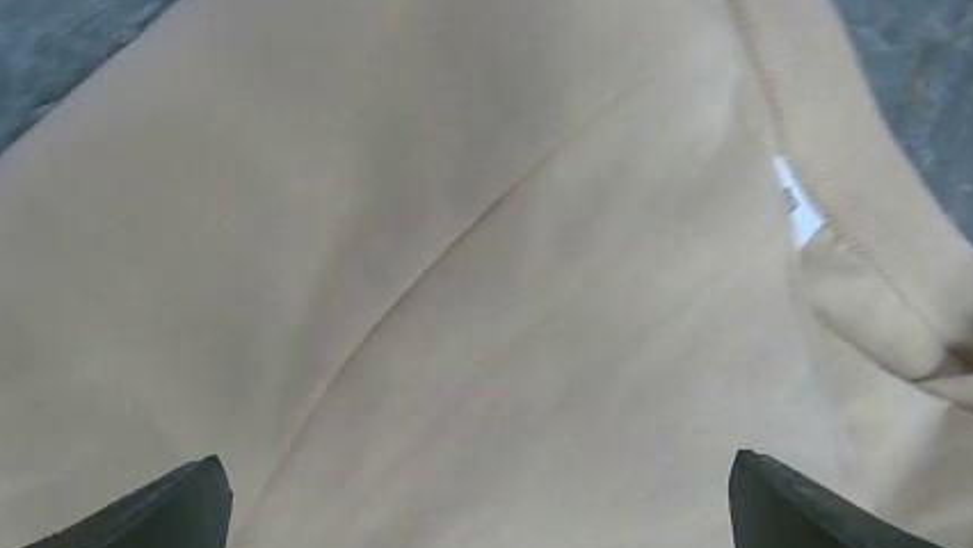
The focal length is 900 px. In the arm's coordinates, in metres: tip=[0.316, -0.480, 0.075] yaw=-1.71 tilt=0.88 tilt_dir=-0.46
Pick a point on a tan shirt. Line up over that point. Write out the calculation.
Tan shirt: at (473, 339)
Going straight down, the gripper lands at: (387, 432)
Gap right in the image ≈ 0.020 m
Gap up in the image ≈ 0.021 m
Image right, in the arm's axes = (cos(yaw), sin(yaw)) = (cos(-1.71), sin(-1.71)) = (-0.139, -0.990)
Image up, in the arm's axes = (-sin(yaw), cos(yaw)) = (0.990, -0.139)
Move = gap right × image right + gap up × image up = 0.020 × (-0.139, -0.990) + 0.021 × (0.990, -0.139) = (0.018, -0.023) m
Target = tip + move = (0.316, -0.480) + (0.018, -0.023) = (0.334, -0.503) m
Distance to move = √(0.018² + (-0.023)²) = 0.029 m
Already lined up (within 0.02 m)? 0.029 ≥ 0.02, so no
